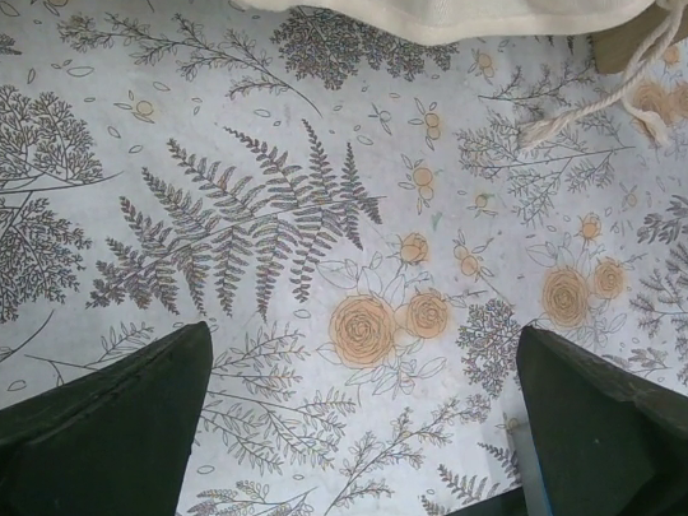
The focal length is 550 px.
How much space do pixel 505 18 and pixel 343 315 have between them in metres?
0.165

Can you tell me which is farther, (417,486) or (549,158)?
(549,158)

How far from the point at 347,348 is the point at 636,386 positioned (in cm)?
21.1

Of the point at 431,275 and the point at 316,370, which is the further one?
the point at 431,275

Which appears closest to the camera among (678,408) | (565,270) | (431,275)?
(678,408)

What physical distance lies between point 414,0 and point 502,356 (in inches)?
8.33

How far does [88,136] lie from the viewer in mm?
266

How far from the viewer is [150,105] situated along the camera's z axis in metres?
0.278

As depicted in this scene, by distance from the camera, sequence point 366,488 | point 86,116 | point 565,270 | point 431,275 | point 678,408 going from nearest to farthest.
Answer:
point 678,408, point 86,116, point 366,488, point 431,275, point 565,270

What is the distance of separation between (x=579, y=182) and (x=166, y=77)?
0.270 m

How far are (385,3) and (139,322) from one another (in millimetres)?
181

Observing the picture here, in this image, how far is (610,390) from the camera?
9.3cm

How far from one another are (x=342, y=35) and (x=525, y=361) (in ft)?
0.791

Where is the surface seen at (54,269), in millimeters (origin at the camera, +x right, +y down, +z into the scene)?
(-131, 5, 255)

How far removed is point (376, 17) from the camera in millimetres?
227

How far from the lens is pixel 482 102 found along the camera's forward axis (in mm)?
350

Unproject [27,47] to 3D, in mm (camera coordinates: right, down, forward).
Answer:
(-146, -97, 262)

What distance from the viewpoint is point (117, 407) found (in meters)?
0.096

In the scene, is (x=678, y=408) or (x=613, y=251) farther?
(x=613, y=251)

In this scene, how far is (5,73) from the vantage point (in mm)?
257

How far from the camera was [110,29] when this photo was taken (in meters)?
0.275

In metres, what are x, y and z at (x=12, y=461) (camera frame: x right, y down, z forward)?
(-0.041, 0.025, 0.069)

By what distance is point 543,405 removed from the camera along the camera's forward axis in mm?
125
